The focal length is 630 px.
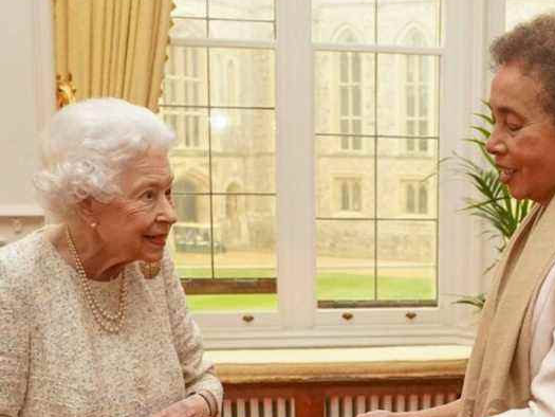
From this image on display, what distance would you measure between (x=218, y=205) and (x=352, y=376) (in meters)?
1.19

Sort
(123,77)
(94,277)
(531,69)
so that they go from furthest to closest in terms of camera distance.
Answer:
(123,77) → (94,277) → (531,69)

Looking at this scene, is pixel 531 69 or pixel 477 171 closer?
pixel 531 69

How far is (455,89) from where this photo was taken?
3.45m

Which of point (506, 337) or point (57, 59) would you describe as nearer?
point (506, 337)

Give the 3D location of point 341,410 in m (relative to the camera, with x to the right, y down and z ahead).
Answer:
(0.33, 1.02, 3.18)

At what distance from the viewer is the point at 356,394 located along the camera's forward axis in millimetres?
3142

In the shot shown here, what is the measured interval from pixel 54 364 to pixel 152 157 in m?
0.48

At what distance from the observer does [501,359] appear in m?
1.20

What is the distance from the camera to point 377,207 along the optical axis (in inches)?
142

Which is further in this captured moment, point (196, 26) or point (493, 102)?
point (196, 26)

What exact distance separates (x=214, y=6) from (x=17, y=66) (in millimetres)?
1052

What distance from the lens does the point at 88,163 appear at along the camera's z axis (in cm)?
133

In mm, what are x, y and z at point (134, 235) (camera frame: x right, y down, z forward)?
(-310, 59, 1403)

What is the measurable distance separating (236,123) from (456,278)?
1509 mm

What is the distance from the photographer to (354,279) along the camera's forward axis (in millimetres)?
3640

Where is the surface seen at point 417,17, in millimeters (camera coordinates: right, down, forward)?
(792, -1083, 3559)

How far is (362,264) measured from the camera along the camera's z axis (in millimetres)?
3634

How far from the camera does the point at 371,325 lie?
3.52m

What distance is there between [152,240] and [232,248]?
2158 millimetres

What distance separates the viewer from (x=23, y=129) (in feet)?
10.3

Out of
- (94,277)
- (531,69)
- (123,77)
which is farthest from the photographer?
(123,77)

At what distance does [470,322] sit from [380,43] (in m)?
1.63
